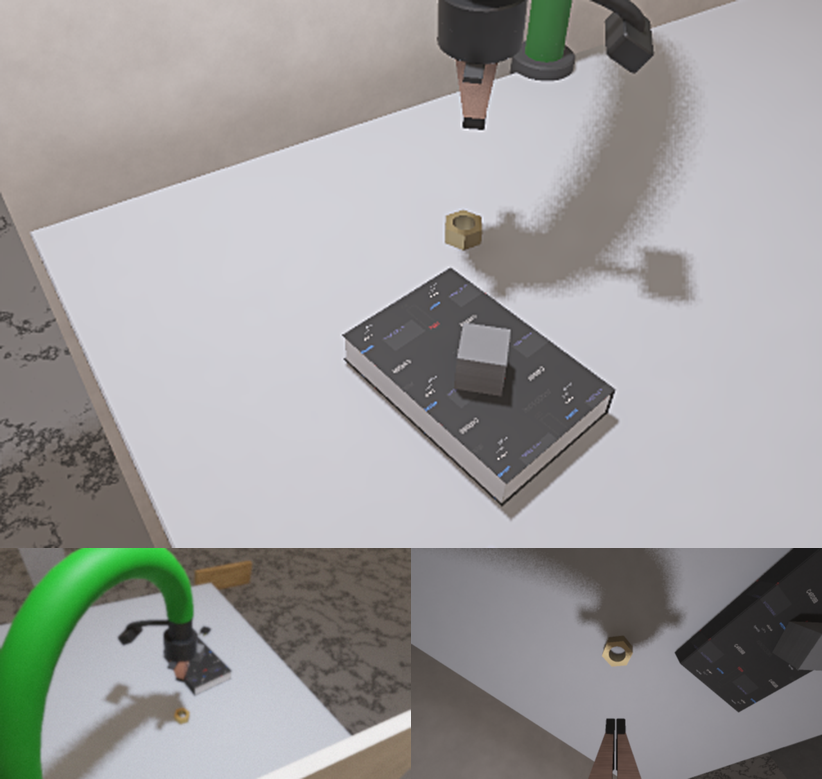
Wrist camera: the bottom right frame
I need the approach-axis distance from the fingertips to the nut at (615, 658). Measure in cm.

13.4

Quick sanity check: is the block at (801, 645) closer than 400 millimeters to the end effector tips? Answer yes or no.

Yes.

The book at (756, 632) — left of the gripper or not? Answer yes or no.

No.

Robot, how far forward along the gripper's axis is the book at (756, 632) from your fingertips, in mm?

103

